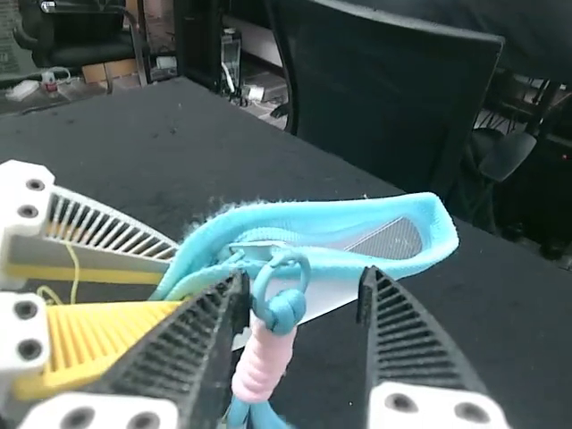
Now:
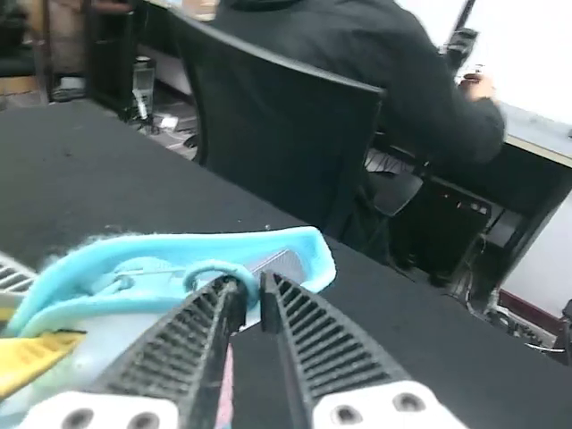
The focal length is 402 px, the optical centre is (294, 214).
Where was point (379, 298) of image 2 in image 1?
[494, 272]
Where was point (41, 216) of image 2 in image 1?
[153, 190]
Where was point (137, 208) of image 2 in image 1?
[237, 180]
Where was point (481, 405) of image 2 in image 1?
out of view
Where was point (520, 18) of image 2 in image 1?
out of view
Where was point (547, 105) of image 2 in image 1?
out of view
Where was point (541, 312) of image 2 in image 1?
out of view
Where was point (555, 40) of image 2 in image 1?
out of view
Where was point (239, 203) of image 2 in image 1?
[335, 172]
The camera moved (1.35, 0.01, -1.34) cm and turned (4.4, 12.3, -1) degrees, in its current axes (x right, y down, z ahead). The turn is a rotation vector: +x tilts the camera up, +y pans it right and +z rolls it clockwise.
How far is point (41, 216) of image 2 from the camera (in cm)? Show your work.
Same point in image 1: (153, 190)
Lens distortion: small
With the camera's turn undone = (153, 190) rotated by (-4.4, -12.3, 1) degrees = (47, 217)
Parallax in x = 47 - 41 = 6 px, too small to triangulate
Depth by eye ≈ 40.7 cm
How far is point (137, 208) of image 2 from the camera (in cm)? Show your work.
Same point in image 1: (237, 180)
Lens distortion: small
With the camera's turn undone = (237, 180) rotated by (-4.4, -12.3, 1) degrees = (145, 208)
Parallax in x = 145 - 137 = 8 px, too small to triangulate
Depth by eye ≈ 45.0 cm
